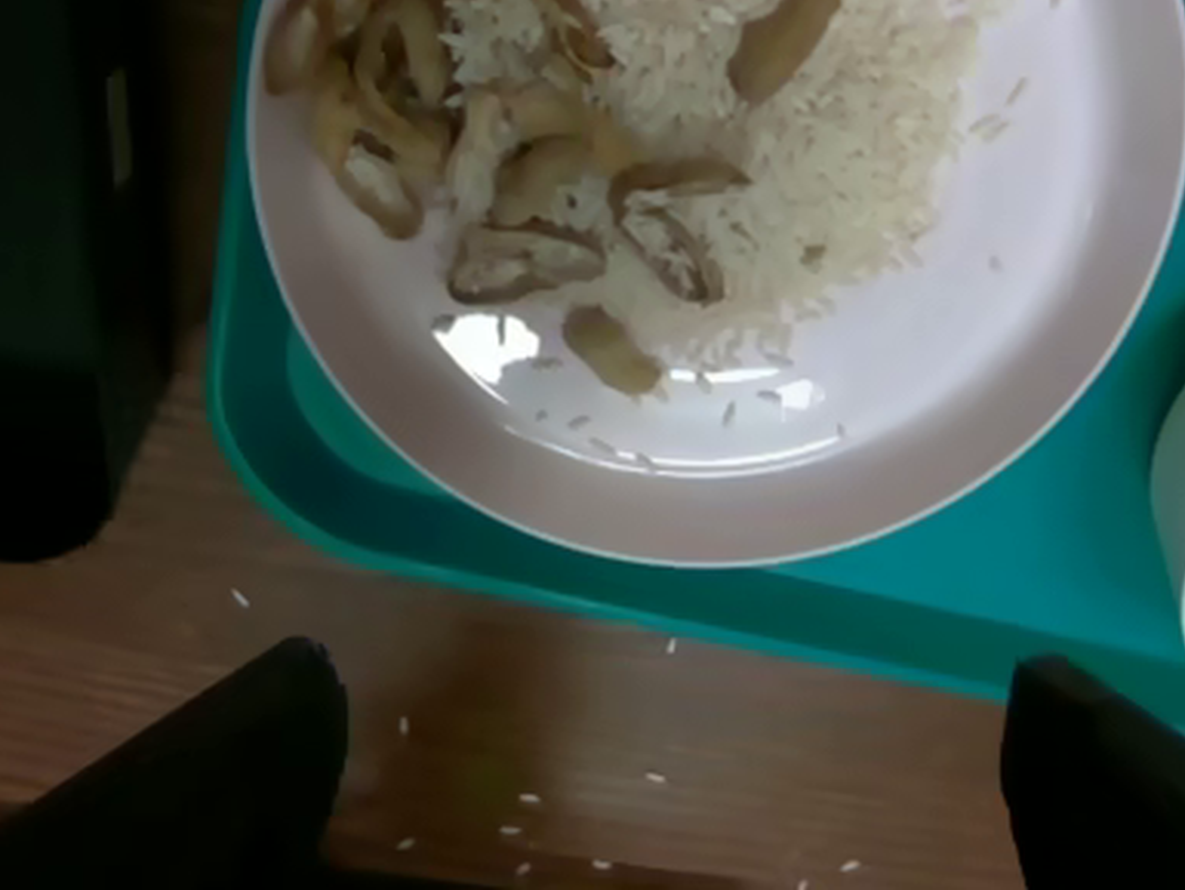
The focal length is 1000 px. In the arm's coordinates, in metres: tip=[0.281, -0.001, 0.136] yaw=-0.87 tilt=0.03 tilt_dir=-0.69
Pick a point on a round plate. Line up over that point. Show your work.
Round plate: pixel (924, 383)
Going straight down, the gripper lands at: (656, 240)
Error right in the image: about 0.065 m
Error up in the image: about -0.041 m
Image right, in the arm's axes = (cos(yaw), sin(yaw)) = (cos(-0.87), sin(-0.87)) = (0.645, -0.764)
Image up, in the arm's axes = (-sin(yaw), cos(yaw)) = (0.764, 0.645)
Move = error right * image right + error up * image up = 0.065 * (0.645, -0.764) + (-0.041) * (0.764, 0.645) = (0.011, -0.076) m
New position = tip + move = (0.281, -0.001) + (0.011, -0.076) = (0.292, -0.077) m
Length of the move = sqrt(0.011^2 + (-0.076)^2) = 0.077 m
Already lined up (within 0.02 m)? 0.077 >= 0.02, so no
